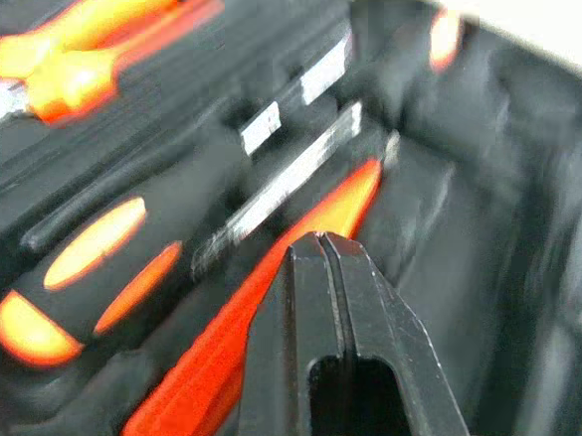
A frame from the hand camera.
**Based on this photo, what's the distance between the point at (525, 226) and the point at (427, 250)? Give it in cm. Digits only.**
3.5

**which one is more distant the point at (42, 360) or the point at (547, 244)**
point at (547, 244)

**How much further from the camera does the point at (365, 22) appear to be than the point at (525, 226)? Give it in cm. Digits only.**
5.8

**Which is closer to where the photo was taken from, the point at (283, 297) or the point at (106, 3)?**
point at (283, 297)

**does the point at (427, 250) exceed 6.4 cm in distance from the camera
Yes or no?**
yes

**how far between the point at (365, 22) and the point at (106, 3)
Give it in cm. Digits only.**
11.2

